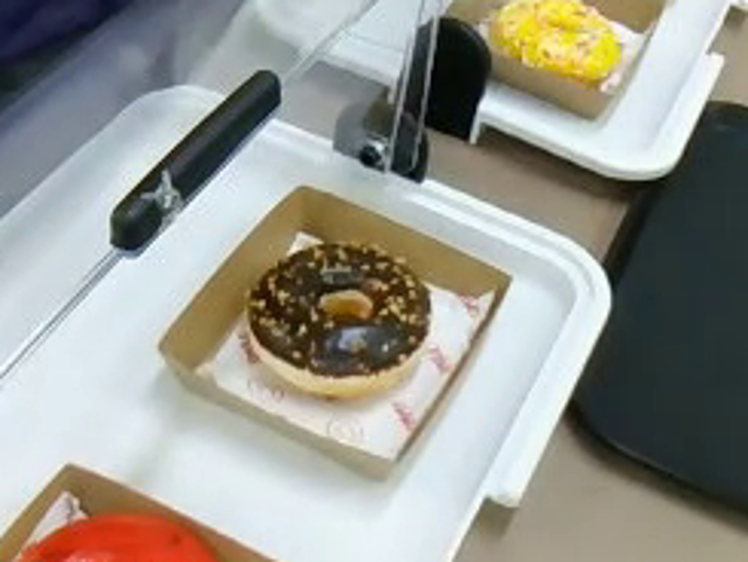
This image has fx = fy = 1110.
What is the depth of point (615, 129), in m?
0.717
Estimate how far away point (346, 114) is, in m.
0.659
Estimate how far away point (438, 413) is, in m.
0.541
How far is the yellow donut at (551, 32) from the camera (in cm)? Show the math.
Real size ≈ 8.9 cm
Opposite edges: (496, 18), (620, 49)
Apparent size = √((620 - 496)² + (49 - 18)²) = 128 px
Distance = focal length × real size / apparent size = 1110 × 8.9 / 128 = 77.2 cm
